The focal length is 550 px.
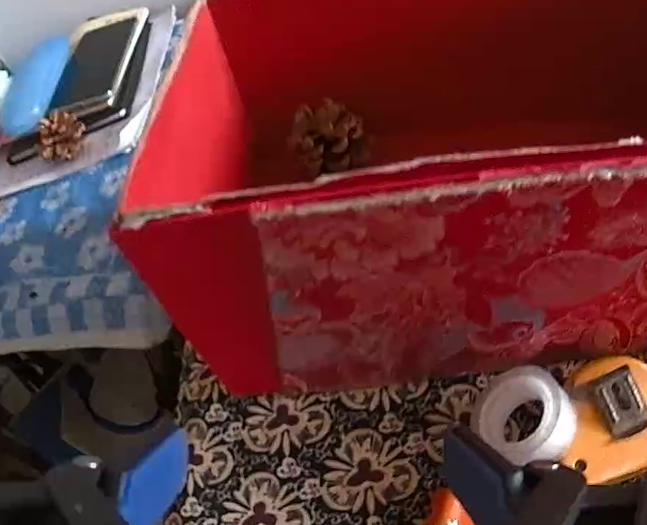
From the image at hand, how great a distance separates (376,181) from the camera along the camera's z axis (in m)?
0.16

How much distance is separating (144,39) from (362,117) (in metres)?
0.35

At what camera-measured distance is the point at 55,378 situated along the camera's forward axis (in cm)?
73.7

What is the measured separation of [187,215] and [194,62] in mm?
135

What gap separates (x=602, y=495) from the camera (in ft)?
0.26

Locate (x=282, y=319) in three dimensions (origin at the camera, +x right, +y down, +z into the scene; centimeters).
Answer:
(-1.6, 2.2, 20.9)

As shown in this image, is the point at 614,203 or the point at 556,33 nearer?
the point at 614,203

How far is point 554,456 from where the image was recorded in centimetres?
19.7

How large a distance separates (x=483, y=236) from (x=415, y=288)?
0.03 metres

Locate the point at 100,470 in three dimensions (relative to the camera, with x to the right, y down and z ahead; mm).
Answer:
(-42, 38, 91)

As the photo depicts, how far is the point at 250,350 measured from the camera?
230mm

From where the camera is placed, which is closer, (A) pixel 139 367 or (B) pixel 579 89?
(B) pixel 579 89

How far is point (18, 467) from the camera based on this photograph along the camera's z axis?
3.062ft

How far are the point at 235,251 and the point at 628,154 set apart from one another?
0.13 metres

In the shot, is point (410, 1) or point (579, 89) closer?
point (410, 1)

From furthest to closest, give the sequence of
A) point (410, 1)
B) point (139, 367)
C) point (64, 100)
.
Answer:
point (139, 367), point (64, 100), point (410, 1)

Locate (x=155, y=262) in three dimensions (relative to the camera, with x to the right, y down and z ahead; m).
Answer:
(-0.058, 0.000, 0.185)

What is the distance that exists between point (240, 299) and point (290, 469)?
0.296ft

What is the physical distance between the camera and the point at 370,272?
187 mm

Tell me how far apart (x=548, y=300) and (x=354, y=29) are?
0.667ft

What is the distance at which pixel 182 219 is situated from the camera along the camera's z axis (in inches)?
6.66

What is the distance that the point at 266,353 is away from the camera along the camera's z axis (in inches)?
9.16

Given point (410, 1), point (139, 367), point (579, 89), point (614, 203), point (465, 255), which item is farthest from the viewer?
point (139, 367)
